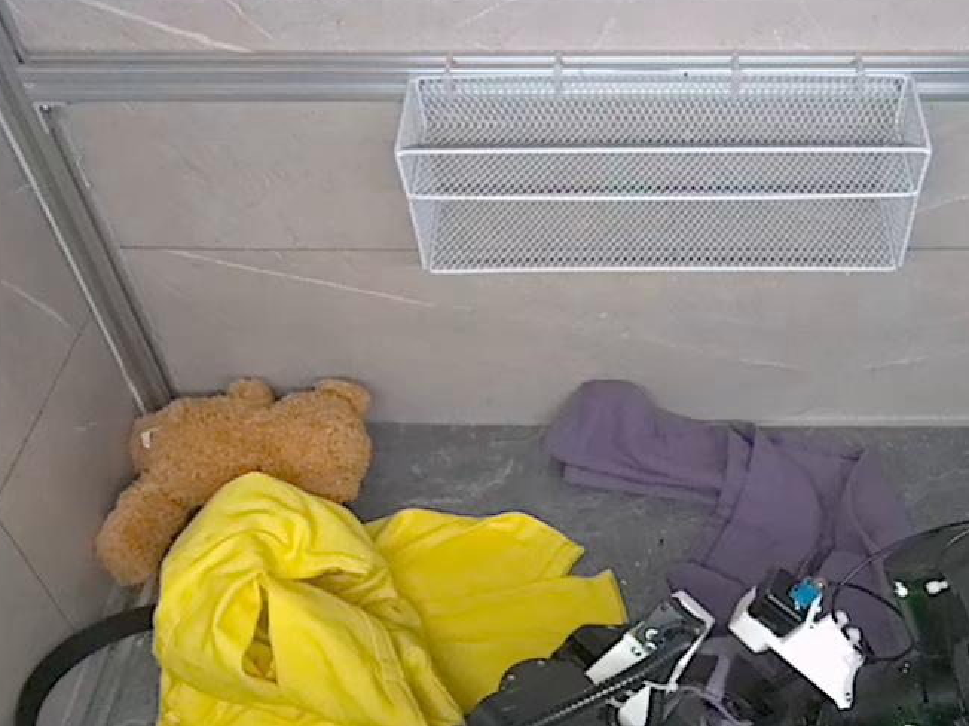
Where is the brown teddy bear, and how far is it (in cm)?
(321, 438), 108.8 cm
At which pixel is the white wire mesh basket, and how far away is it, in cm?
(526, 193), 95.1 cm
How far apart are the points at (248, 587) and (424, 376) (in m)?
0.41
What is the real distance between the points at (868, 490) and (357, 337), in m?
0.57
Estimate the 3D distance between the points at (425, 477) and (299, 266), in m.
0.25
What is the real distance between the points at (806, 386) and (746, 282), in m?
0.17
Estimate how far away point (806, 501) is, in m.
1.14
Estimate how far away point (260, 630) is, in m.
0.86
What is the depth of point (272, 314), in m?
1.14
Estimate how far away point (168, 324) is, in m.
1.16
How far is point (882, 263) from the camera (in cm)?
96.7
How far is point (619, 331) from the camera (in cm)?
116.5
